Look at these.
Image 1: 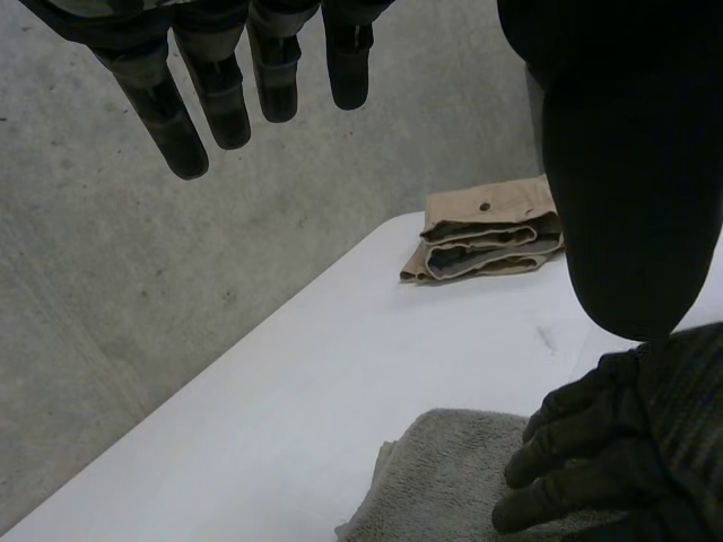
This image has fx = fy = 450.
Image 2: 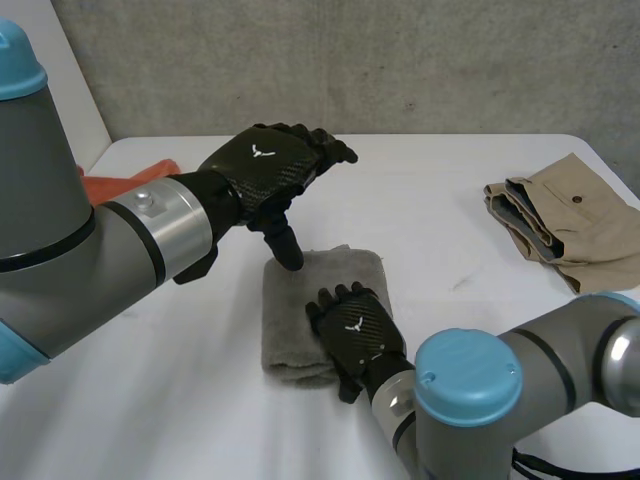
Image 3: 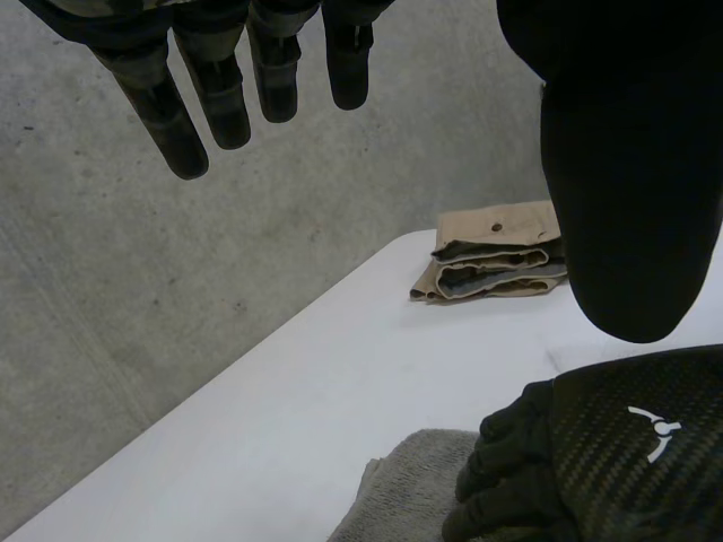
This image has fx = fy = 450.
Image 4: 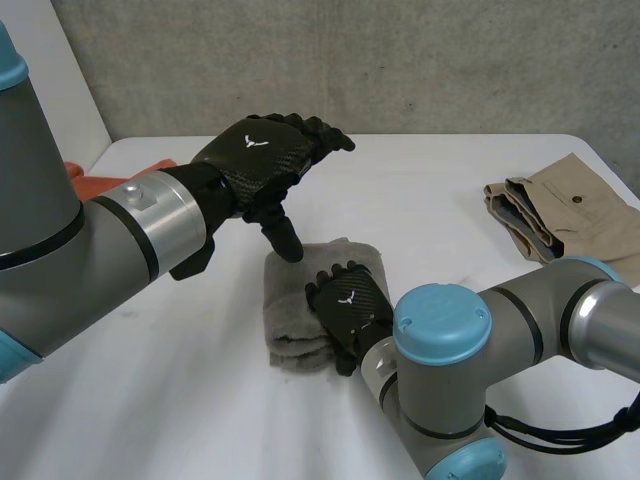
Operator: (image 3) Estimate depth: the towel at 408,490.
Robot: Around 30.0 centimetres.
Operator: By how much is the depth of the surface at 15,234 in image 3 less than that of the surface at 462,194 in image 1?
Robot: 17.2 centimetres.
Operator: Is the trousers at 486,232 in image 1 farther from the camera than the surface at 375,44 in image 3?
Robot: No.
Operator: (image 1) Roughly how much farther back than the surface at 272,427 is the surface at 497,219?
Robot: Around 7.8 centimetres.
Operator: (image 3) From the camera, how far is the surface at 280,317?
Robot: Around 81.1 centimetres.
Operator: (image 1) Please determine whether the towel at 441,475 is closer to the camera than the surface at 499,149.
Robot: Yes.
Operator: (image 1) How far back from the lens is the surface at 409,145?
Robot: Around 110.6 centimetres.
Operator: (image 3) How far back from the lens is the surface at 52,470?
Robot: Around 56.3 centimetres.
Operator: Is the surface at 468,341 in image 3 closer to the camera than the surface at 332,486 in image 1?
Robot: No.
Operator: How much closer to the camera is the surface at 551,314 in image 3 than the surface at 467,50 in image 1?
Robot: 82.2 centimetres.
